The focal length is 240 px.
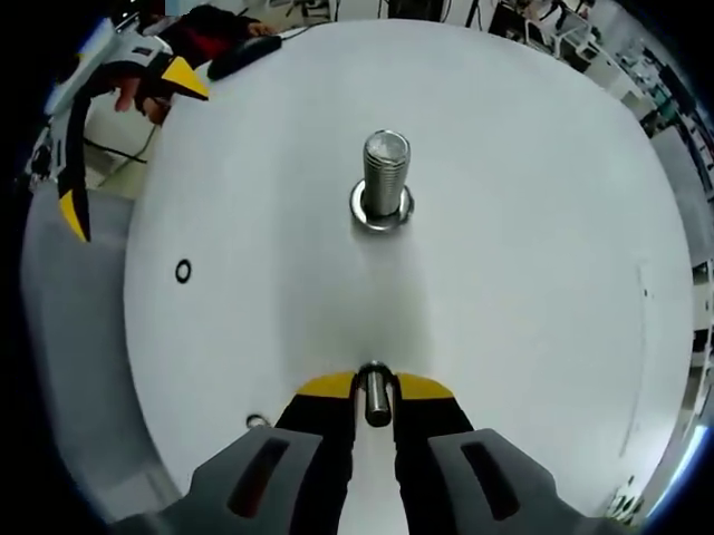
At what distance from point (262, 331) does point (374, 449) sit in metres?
0.11

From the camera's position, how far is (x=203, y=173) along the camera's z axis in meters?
0.16

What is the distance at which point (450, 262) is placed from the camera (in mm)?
141

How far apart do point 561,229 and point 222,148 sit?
0.30m

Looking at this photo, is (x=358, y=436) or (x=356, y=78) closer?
(x=358, y=436)

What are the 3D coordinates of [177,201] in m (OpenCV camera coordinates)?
(-0.169, -0.065, 0.157)

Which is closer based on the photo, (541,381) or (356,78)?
(541,381)

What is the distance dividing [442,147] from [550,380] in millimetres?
198

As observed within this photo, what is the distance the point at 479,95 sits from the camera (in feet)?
0.56

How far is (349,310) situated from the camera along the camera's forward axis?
13.8 cm

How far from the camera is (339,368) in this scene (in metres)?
0.13

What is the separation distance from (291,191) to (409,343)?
0.417 ft

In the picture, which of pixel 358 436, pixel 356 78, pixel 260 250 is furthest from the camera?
pixel 356 78

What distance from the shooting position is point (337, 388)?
8.7 centimetres

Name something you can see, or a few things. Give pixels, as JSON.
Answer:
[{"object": "small bolt", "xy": [376, 395]}]

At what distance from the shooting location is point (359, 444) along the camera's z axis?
12.3 centimetres

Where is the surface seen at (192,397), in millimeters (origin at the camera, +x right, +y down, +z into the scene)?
(-135, 98, 129)

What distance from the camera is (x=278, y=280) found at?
14.2cm
